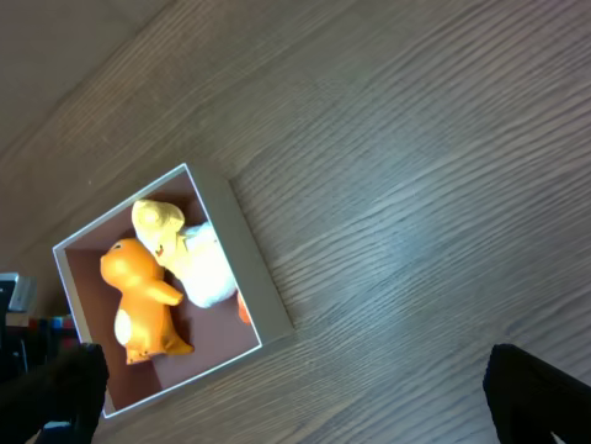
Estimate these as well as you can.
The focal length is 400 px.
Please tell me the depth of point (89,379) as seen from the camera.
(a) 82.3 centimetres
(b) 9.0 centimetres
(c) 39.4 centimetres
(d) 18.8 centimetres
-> b
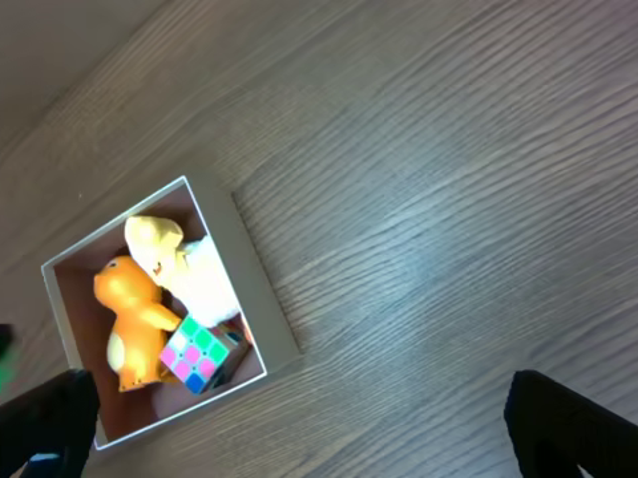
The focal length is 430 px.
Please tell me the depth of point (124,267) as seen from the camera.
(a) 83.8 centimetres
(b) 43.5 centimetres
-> b
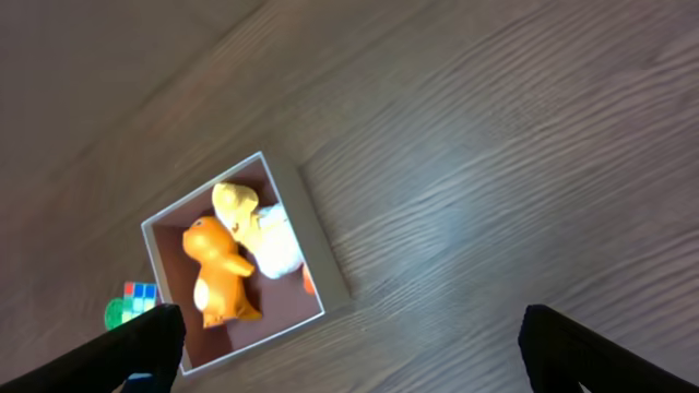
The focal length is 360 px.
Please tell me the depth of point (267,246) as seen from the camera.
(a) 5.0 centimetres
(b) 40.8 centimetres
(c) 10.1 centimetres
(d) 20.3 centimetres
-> b
